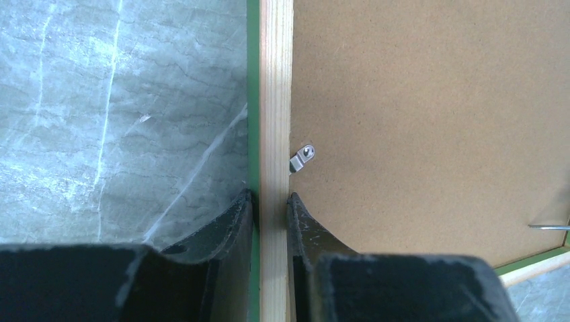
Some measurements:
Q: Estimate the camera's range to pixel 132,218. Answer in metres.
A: 0.134 metres
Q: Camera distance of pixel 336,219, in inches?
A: 6.6 inches
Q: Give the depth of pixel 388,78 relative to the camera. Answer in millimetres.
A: 159 millimetres
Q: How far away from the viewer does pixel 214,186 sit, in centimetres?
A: 14.6 centimetres
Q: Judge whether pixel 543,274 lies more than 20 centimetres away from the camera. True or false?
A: True
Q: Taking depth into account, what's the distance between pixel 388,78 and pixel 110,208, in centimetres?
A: 15.4 centimetres
